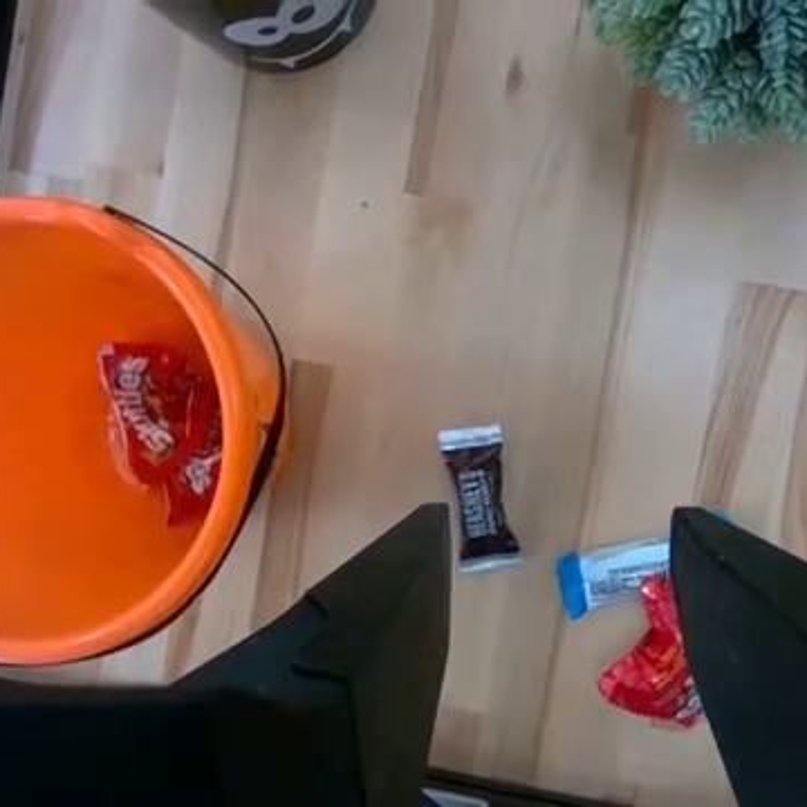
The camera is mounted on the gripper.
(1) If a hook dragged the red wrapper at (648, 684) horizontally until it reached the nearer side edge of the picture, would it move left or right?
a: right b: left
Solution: a: right
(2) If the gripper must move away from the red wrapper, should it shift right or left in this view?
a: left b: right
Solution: a: left
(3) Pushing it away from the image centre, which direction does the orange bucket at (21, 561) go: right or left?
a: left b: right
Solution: a: left
